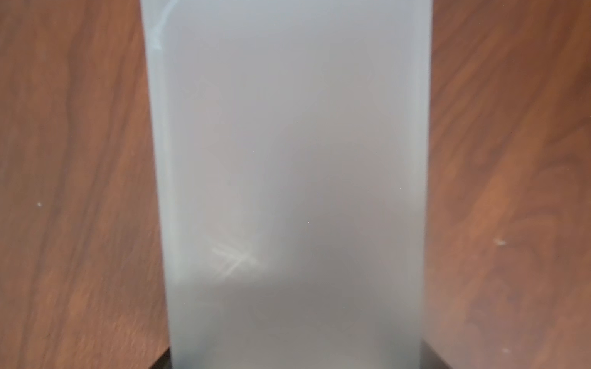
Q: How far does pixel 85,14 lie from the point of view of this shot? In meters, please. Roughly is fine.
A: Close to 0.11 m.
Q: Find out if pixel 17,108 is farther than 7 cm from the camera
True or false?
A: true
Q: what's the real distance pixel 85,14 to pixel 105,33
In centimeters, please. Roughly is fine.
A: I get 1 cm.
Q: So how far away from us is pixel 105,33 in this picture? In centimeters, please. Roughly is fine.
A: It's about 11 cm away.
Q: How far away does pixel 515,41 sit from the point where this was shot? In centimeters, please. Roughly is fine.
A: Estimated at 10 cm.
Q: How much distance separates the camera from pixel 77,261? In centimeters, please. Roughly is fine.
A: I'd estimate 12 cm.
